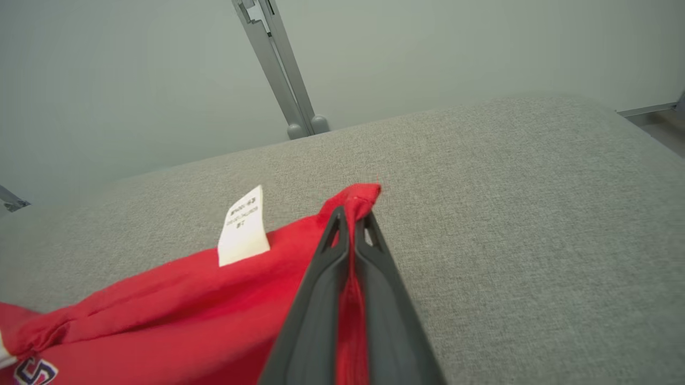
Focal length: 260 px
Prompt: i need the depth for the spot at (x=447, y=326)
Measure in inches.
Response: I'd say 6.2 inches.

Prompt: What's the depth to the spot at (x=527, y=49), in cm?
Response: Estimated at 44.2 centimeters.

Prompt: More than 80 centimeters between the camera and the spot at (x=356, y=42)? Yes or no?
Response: no

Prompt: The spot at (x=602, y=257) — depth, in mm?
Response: It's 167 millimeters away.

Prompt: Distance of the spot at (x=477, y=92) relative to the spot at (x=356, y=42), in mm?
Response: Around 250 millimeters, point to point.

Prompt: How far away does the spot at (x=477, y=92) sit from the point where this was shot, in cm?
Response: 50.7 centimeters.

